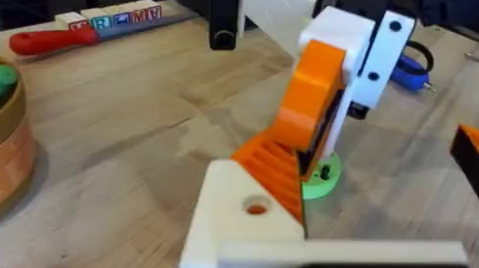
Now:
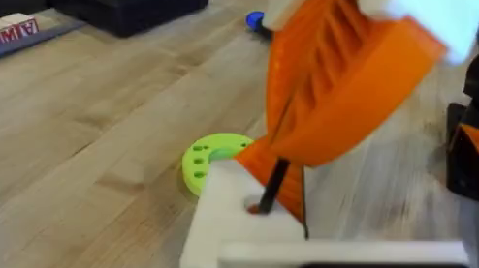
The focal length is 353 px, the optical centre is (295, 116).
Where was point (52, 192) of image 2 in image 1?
[153, 153]
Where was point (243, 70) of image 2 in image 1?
hidden
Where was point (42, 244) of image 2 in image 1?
[139, 195]
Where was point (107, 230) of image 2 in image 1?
[191, 197]
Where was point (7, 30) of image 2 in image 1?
[138, 12]
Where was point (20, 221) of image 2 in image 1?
[126, 172]
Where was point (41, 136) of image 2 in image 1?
[150, 105]
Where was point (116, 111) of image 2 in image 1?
[213, 96]
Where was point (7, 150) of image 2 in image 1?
[123, 111]
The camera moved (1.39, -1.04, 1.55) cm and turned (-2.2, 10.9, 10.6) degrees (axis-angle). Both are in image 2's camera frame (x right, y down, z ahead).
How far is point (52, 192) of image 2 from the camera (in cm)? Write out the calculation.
Same point in image 1: (153, 153)
Lens distortion: small
With the camera's turn undone = (153, 153) rotated by (2.2, -10.9, -10.6) degrees = (78, 177)
Disparity in x = 78 - 52 = 26 px
Pixels from centre = 78 - 295 = -217 px
Depth = (focal length * move right - pixels from centre * move ahead) / disparity = (353 * 1.39 - (-217) * 1.55) / 26 = (490.67 - (-336.35)) / 26 = 827.02 / 26 = 31.8 cm
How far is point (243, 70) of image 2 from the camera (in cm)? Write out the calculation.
Same point in image 1: hidden, so can't triangulate
Depth: about 55.7 cm
